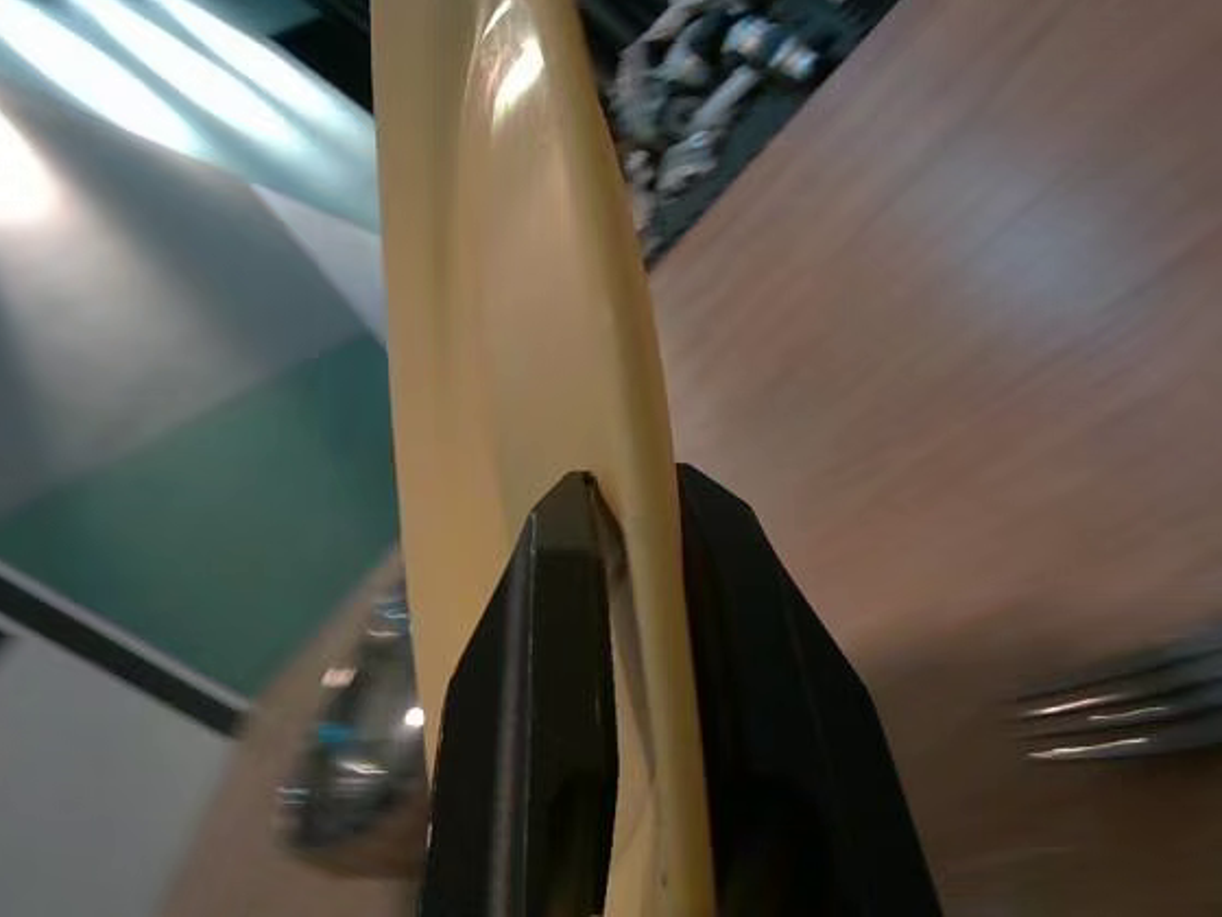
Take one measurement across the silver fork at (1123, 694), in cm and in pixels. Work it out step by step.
Real size ≈ 1.9 cm
Endpoints: (1118, 658), (1132, 755)
Size in pixels = √((1132 - 1118)² + (755 - 658)²) = 98 px
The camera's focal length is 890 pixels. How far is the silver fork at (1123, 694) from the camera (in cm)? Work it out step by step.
Depth = focal length · real size / size in pixels = 890 · 1.9 / 98 = 17.3 cm
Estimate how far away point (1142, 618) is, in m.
0.183
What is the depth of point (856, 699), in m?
0.070
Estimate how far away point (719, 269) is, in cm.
55.2
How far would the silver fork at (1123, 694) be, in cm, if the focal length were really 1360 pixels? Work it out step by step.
Depth = focal length · real size / size in pixels = 1360 · 1.9 / 98 = 26.4 cm
